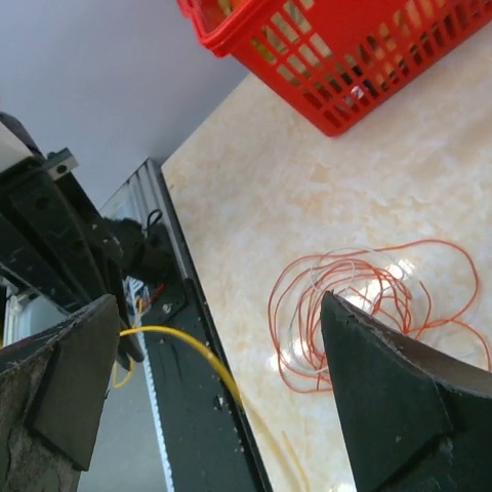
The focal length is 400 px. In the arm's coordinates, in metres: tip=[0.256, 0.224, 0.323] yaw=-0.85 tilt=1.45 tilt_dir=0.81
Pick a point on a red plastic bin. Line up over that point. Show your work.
Red plastic bin: at (334, 56)
Where the gripper would land: (430, 413)
Gap right in the image ~ 0.019 m (measured parallel to the ground, though from here the point appears left of the landing spot)
Gap up in the image ~ 0.357 m
Image right, in the arm's axes = (cos(yaw), sin(yaw)) = (cos(-0.85), sin(-0.85)) = (0.660, -0.751)
Image up, in the arm's axes = (-sin(yaw), cos(yaw)) = (0.751, 0.660)
Move = gap right * image right + gap up * image up = 0.019 * (0.660, -0.751) + 0.357 * (0.751, 0.660) = (0.281, 0.221) m
New position = tip + move = (0.256, 0.224) + (0.281, 0.221) = (0.537, 0.445) m
Distance to move = sqrt(0.281**2 + 0.221**2) = 0.357 m
Lined up to begin with (within 0.02 m)? 0.357 >= 0.02, so no
